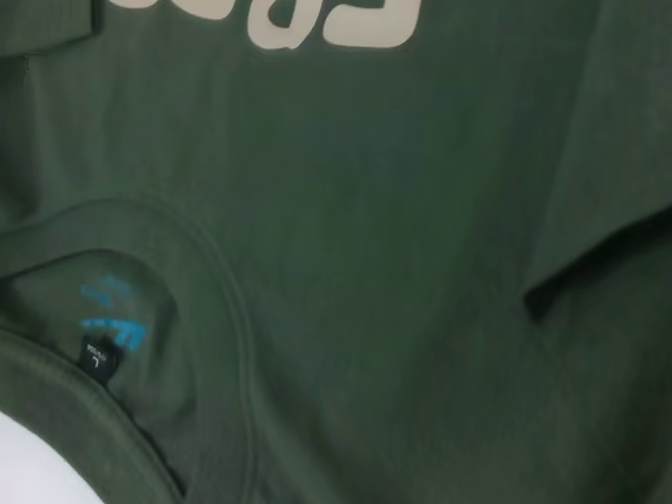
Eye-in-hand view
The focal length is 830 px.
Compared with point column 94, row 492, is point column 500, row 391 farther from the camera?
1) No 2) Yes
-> 1) No
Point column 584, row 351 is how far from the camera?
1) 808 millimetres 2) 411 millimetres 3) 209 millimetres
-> 3) 209 millimetres
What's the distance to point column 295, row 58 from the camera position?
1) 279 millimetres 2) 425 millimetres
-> 1) 279 millimetres
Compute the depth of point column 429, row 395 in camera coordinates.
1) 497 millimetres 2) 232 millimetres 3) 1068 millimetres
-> 2) 232 millimetres
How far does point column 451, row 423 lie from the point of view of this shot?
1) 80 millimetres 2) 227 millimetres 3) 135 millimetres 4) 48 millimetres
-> 2) 227 millimetres
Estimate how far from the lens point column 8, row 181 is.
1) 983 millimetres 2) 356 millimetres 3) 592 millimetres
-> 2) 356 millimetres
